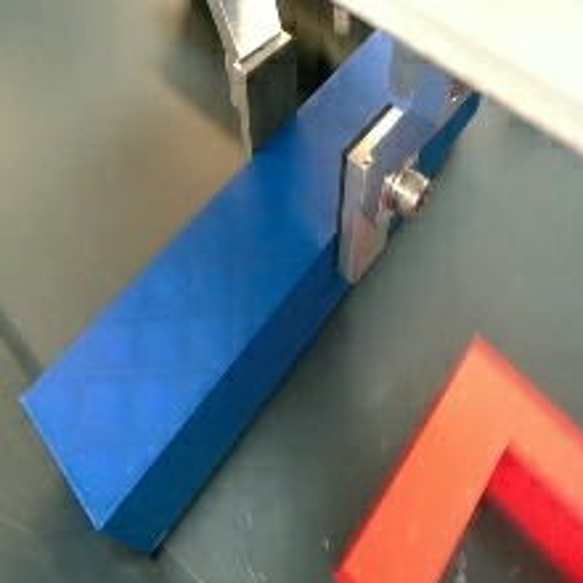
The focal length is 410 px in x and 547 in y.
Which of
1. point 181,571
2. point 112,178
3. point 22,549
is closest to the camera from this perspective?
point 22,549

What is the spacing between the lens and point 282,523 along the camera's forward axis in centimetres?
13.7

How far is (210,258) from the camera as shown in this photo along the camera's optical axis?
0.122 metres

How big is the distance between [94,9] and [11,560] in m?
0.235

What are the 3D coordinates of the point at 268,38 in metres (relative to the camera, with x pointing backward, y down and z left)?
(-0.128, -0.059, 0.007)

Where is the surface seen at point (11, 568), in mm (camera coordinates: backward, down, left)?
(-106, 54, 73)

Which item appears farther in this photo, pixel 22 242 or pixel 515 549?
pixel 22 242

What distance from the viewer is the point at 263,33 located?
127 mm

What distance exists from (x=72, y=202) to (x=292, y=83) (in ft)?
0.379

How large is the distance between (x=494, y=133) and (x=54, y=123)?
22.4 cm

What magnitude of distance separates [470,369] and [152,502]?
0.096 meters

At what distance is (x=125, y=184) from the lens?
0.194m

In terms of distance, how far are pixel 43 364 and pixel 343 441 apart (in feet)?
0.383

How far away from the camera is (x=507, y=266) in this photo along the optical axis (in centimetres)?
17.7

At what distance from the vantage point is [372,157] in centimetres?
10.5

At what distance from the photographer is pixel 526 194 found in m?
0.193

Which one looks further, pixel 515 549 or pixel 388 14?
pixel 515 549

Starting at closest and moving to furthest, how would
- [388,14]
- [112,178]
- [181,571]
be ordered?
[388,14], [181,571], [112,178]

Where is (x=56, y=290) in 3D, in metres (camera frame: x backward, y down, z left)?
(-0.171, 0.000, 0.098)

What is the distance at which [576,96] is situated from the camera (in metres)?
0.052

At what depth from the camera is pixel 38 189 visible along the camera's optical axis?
0.633 ft

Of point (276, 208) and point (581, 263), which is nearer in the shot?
point (276, 208)
